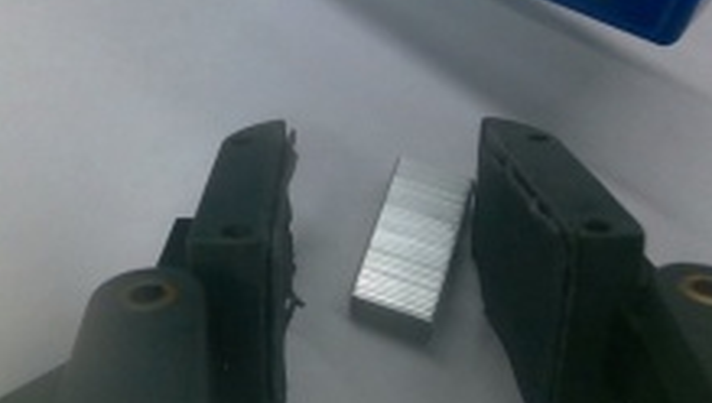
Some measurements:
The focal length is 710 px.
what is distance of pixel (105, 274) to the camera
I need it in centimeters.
11.0
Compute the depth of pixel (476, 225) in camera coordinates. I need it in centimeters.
9.9
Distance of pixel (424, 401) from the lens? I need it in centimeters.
10.3
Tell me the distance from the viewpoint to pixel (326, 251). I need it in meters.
0.112
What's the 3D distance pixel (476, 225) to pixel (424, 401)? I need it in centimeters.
2.6
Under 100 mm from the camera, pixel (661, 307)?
yes
